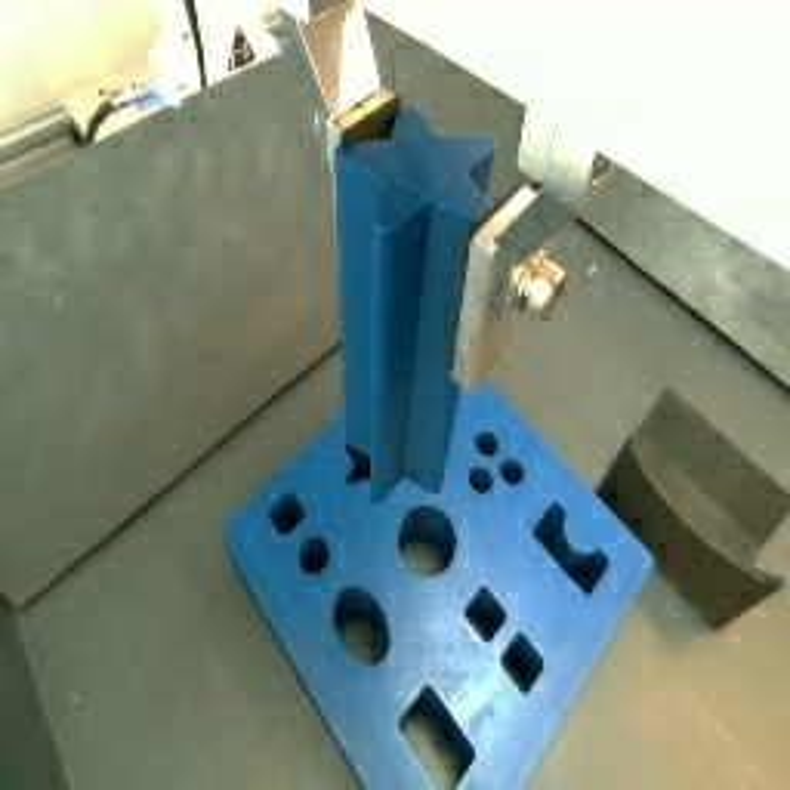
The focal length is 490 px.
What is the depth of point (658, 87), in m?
0.069
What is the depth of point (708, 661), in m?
0.366
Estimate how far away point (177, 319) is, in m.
0.405
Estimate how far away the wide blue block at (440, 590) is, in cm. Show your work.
Actual size ≈ 22.5 cm
Endpoints: (319, 703), (570, 470)
Size in the image = √((570 − 319)² + (703 − 470)²) = 342 px
Depth = focal length × actual size / size in the image = 490 × 22.5 / 342 = 32.2 cm
